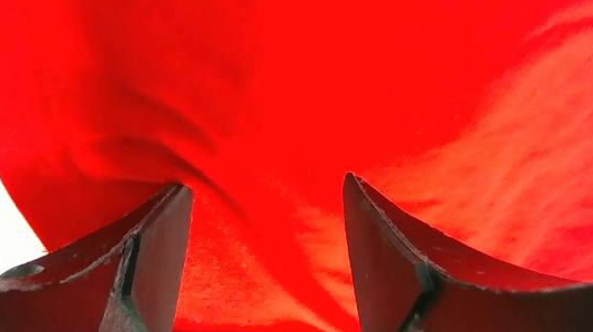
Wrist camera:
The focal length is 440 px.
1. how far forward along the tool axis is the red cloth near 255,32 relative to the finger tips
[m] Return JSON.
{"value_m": 0.015}
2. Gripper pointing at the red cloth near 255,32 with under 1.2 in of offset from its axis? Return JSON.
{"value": false}
